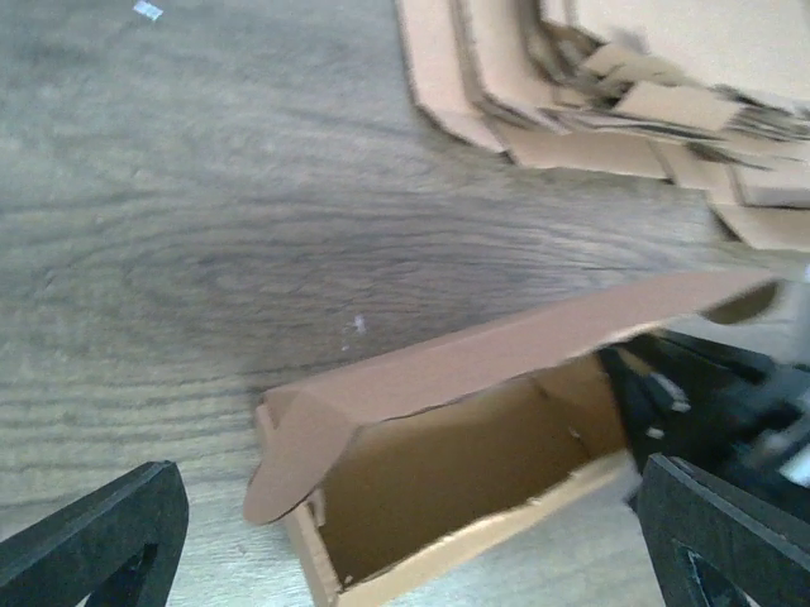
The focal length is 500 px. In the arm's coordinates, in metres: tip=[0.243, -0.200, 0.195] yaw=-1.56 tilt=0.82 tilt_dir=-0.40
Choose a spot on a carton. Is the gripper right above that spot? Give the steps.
Carton: at (411, 458)
Spot straight below the gripper: (273, 472)
Error right in the image ≈ 0.076 m
Error up in the image ≈ 0.006 m
Image right, in the arm's axes = (cos(yaw), sin(yaw)) = (cos(-1.56), sin(-1.56)) = (0.011, -1.000)
Image up, in the arm's axes = (-sin(yaw), cos(yaw)) = (1.000, 0.011)
Move = error right × image right + error up × image up = 0.076 × (0.011, -1.000) + 0.006 × (1.000, 0.011) = (0.007, -0.076) m
Target = tip + move = (0.243, -0.200) + (0.007, -0.076) = (0.250, -0.276) m
Distance to move = √(0.007² + (-0.076)²) = 0.076 m
Lined up (within 0.02 m)? 0.076 ≥ 0.02, so no
